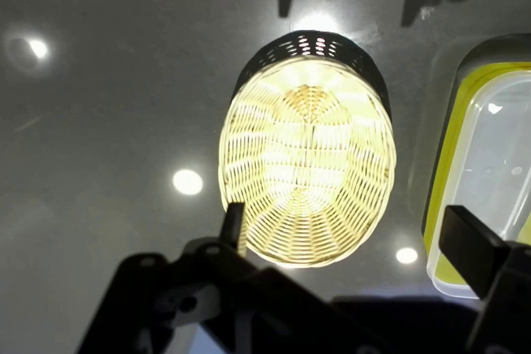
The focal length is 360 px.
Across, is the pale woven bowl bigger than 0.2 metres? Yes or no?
no
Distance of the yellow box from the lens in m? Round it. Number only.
0.37
